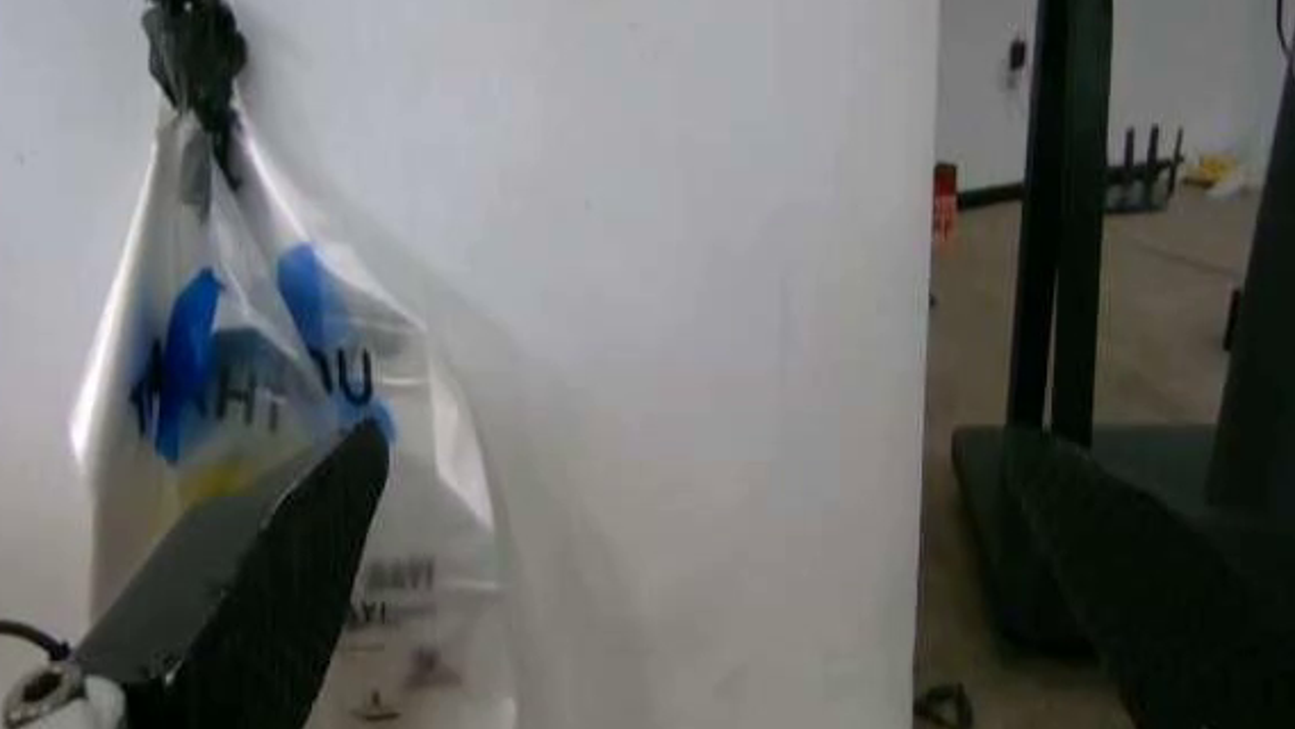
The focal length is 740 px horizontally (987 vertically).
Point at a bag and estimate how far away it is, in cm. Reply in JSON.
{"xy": [249, 342], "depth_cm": 45.9}
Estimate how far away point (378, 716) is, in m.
0.577
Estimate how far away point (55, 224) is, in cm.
49.1
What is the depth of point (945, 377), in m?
1.626
